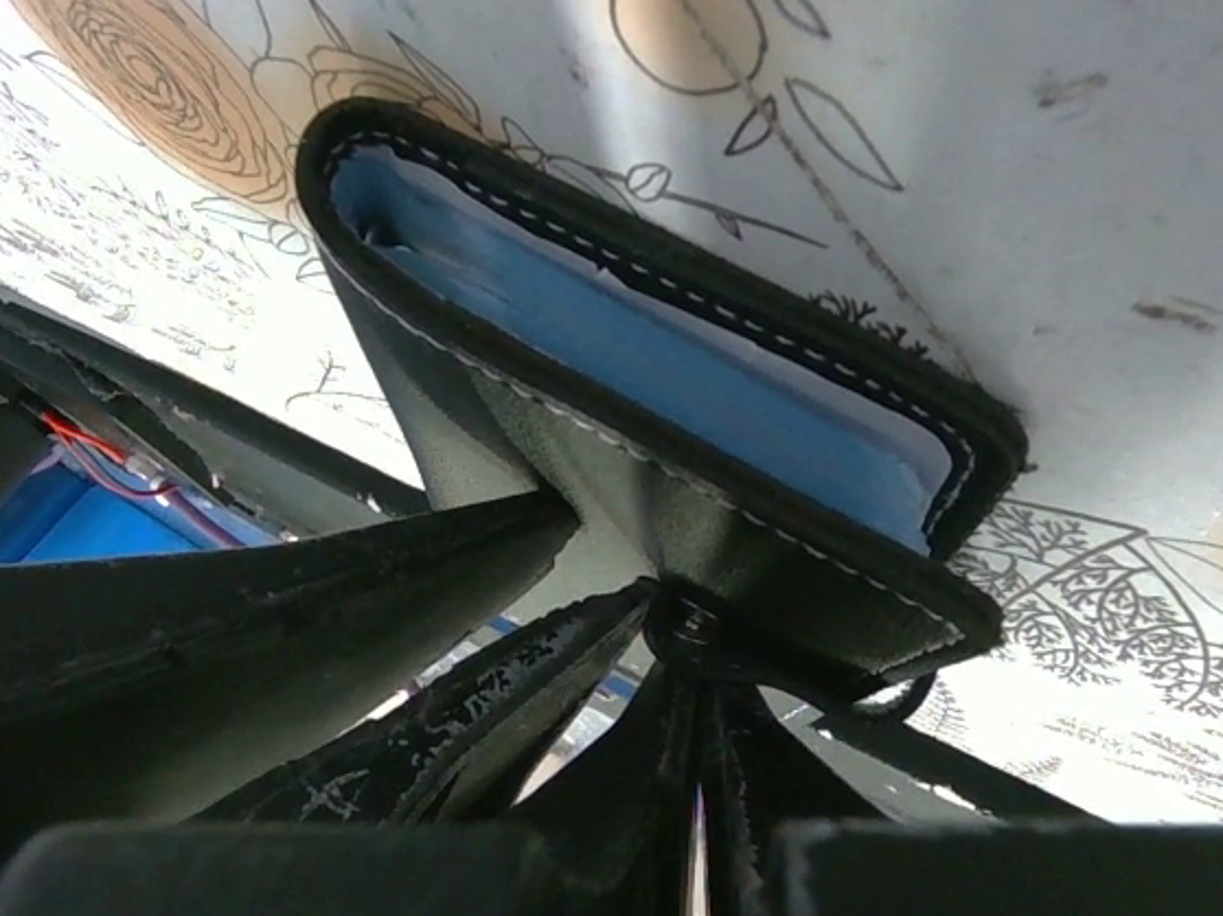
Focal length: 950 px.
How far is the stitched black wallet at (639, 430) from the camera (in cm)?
8.9
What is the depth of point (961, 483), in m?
0.086
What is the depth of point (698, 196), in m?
0.079
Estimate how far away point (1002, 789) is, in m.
0.184
